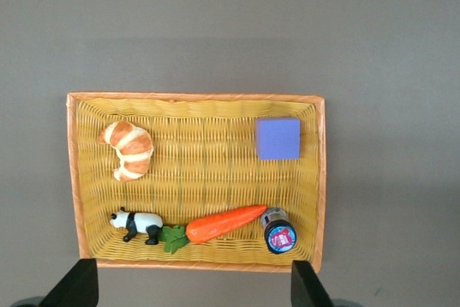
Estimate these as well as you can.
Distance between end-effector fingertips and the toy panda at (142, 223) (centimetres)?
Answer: ~42 centimetres.
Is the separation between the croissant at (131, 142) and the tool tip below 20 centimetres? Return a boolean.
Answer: False
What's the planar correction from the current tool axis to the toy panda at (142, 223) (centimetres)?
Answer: Left: 11 centimetres and down: 9 centimetres.
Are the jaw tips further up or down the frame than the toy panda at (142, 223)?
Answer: Down.
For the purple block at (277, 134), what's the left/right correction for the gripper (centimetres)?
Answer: Right: 10 centimetres.
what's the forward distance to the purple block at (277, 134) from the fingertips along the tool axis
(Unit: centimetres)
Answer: ~35 centimetres.
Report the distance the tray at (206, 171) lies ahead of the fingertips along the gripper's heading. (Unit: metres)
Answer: ~0.42 metres.
